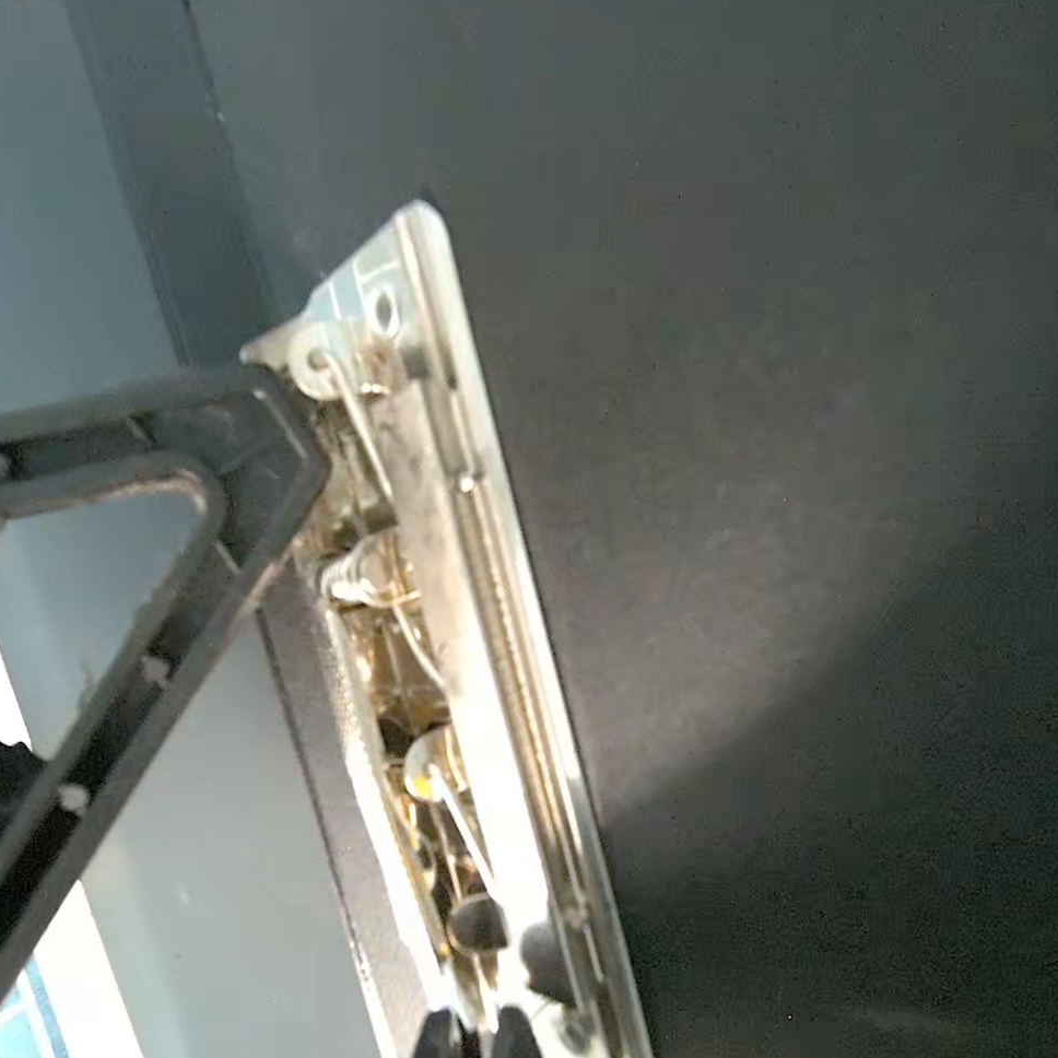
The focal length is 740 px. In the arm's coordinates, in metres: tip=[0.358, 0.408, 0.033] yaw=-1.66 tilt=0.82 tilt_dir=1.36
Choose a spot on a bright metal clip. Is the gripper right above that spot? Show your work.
Bright metal clip: at (492, 573)
Spot straight below the gripper: (497, 1006)
Gap right in the picture ≈ -0.004 m
Gap up in the picture ≈ 0.056 m
Picture right, in the arm's axes = (cos(yaw), sin(yaw)) = (cos(-1.66), sin(-1.66)) = (-0.089, -0.996)
Picture up, in the arm's axes = (-sin(yaw), cos(yaw)) = (0.996, -0.089)
Move = gap right × picture right + gap up × picture up = -0.004 × (-0.089, -0.996) + 0.056 × (0.996, -0.089) = (0.056, -0.001) m
New position = tip + move = (0.358, 0.408) + (0.056, -0.001) = (0.414, 0.407) m
Distance to move = √(0.056² + (-0.001)²) = 0.056 m
Lined up (within 0.02 m)? 0.056 ≥ 0.02, so no
